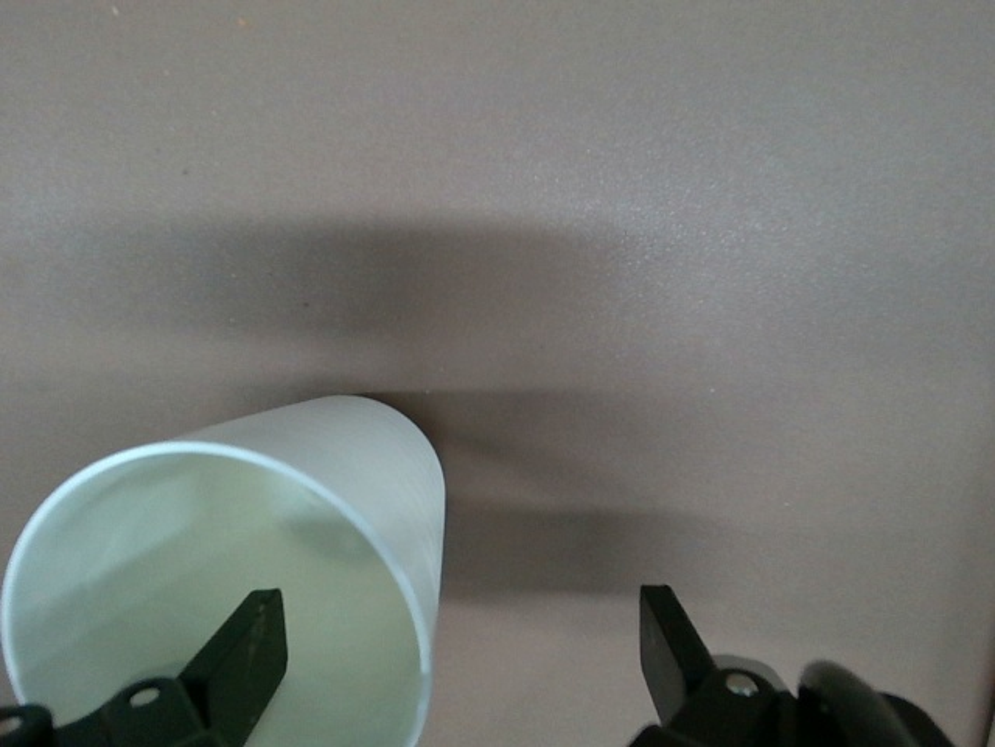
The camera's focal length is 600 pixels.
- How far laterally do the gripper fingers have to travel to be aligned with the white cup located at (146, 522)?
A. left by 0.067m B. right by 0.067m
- A.
